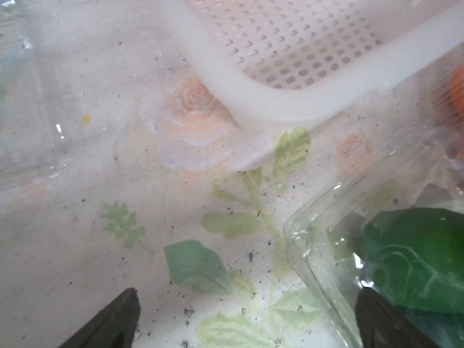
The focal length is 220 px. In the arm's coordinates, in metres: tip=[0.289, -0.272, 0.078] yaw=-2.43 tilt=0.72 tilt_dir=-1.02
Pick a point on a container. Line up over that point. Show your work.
Container: pixel (289, 49)
Where the gripper would land: (238, 274)
Gap right in the image ≈ 0.045 m
Gap up in the image ≈ 0.183 m
Image right, in the arm's axes = (cos(yaw), sin(yaw)) = (cos(-2.43), sin(-2.43)) = (-0.757, -0.653)
Image up, in the arm's axes = (-sin(yaw), cos(yaw)) = (0.653, -0.757)
Move = gap right * image right + gap up * image up = 0.045 * (-0.757, -0.653) + 0.183 * (0.653, -0.757) = (0.085, -0.168) m
Target = tip + move = (0.289, -0.272) + (0.085, -0.168) = (0.374, -0.440) m
Distance to move = sqrt(0.085^2 + (-0.168)^2) = 0.188 m
Lined up before the move (within 0.02 m)? 0.188 >= 0.02, so no
